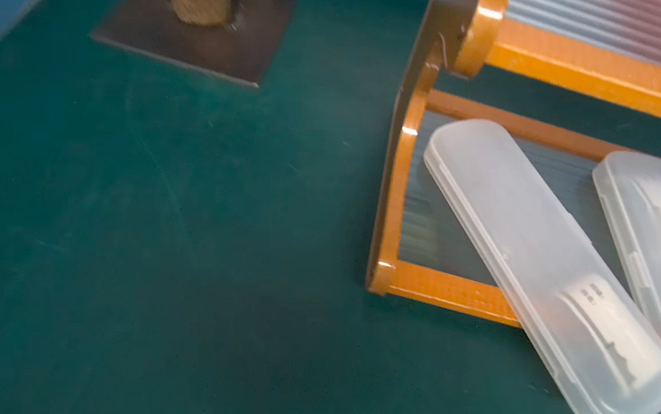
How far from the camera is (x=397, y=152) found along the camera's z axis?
0.791 feet

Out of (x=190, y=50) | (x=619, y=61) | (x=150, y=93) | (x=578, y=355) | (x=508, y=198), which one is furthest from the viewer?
(x=190, y=50)

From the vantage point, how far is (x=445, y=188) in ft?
0.865

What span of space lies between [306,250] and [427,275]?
8.0 cm

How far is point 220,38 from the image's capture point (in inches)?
13.36

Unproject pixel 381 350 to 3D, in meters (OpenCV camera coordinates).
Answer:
(0.032, 0.082, 0.232)

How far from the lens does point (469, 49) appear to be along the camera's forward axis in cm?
13.9

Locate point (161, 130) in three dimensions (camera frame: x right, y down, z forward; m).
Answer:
(-0.121, -0.051, 0.289)

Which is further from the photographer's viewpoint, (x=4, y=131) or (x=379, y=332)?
(x=4, y=131)

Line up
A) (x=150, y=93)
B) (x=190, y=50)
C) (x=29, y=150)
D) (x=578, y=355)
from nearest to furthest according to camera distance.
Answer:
(x=578, y=355) < (x=29, y=150) < (x=150, y=93) < (x=190, y=50)

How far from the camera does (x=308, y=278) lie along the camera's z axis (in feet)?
0.814

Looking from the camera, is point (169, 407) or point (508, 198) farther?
point (508, 198)

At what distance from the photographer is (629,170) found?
27.6 cm

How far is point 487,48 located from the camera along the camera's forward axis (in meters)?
0.138

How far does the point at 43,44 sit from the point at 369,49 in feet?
0.860

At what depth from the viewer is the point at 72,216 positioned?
0.824 ft

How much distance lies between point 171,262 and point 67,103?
14.4cm

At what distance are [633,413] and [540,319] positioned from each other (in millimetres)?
61

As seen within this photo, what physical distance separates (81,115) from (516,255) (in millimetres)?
310

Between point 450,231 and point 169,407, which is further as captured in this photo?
point 450,231

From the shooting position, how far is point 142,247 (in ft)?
0.808

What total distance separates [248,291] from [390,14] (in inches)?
11.70

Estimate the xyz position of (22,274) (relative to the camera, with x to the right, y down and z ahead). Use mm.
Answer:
(-174, 36, 231)
